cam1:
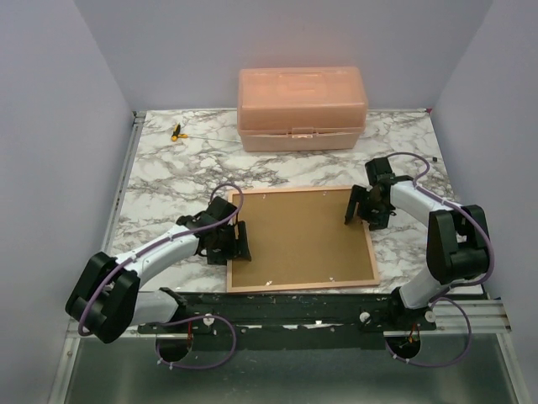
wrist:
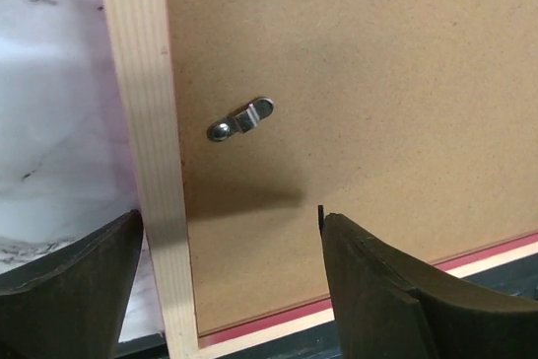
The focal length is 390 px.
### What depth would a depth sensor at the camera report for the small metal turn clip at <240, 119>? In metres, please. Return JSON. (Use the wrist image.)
{"estimate_m": 0.133}

